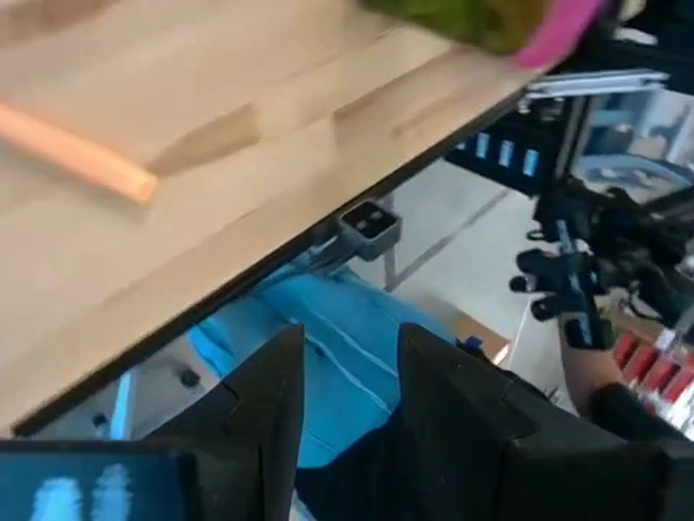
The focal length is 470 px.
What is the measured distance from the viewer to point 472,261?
121.29 inches

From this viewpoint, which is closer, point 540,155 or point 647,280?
point 647,280

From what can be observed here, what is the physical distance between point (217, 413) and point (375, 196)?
1.404 ft

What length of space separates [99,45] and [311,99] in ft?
0.52

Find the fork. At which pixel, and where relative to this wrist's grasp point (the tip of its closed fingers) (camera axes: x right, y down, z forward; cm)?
(38, 136), offset (-16.6, -8.6, 12.6)

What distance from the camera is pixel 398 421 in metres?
0.50

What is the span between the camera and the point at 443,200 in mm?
2487

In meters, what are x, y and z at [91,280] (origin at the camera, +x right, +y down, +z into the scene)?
(-0.169, 0.013, 0.297)

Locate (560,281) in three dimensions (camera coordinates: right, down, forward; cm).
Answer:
(29.2, 2.9, 66.4)

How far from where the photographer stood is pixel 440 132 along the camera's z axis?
50.6cm

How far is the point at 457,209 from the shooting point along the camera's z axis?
2.64 metres

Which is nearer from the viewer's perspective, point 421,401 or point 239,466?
point 239,466

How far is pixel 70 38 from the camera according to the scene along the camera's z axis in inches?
8.91

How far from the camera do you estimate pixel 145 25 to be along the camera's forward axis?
24.9 cm

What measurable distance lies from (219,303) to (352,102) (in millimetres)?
202

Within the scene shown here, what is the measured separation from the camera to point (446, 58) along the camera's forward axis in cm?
45.1

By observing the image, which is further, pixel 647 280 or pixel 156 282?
pixel 647 280

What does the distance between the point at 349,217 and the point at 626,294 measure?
479 millimetres
